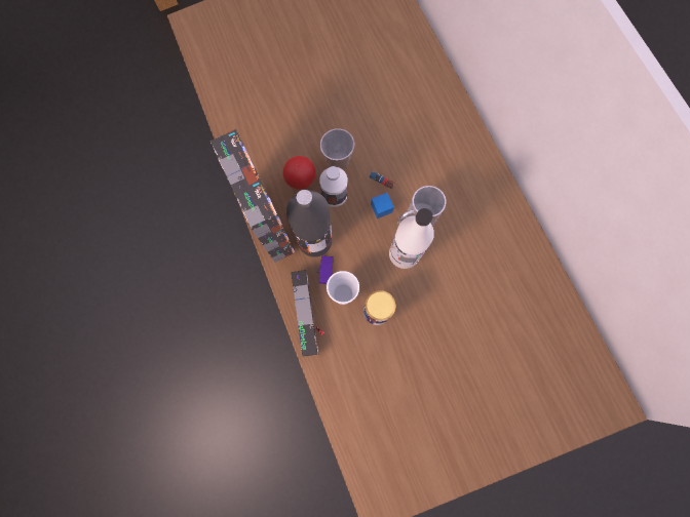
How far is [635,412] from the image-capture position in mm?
1084

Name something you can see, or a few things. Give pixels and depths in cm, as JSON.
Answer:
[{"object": "box", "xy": [252, 195], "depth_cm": 87.2}, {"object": "bottle", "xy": [310, 223], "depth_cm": 92.1}, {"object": "block", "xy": [382, 205], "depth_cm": 114.9}, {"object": "can", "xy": [379, 307], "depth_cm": 101.3}]

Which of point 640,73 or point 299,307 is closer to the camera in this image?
point 640,73

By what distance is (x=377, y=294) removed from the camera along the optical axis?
1.019m

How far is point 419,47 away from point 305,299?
0.766 m

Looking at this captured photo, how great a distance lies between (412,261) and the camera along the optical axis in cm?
107.4

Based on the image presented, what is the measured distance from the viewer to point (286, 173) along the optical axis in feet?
3.751

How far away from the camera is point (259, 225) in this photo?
86.9cm

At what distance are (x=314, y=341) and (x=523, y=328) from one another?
1.609 feet

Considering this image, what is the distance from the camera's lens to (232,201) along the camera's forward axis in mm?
1863

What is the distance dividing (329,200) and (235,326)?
81.6 centimetres

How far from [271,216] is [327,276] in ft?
1.026

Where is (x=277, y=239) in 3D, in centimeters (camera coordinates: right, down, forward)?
(-14.8, -4.1, 100.1)

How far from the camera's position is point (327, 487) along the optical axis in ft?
5.334

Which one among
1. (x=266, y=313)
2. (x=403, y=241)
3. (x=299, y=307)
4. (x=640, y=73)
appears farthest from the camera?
(x=266, y=313)

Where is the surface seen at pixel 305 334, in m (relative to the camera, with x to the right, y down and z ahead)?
(-0.093, 0.178, 1.075)

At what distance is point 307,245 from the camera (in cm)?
105.5

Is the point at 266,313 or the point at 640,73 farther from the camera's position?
the point at 266,313
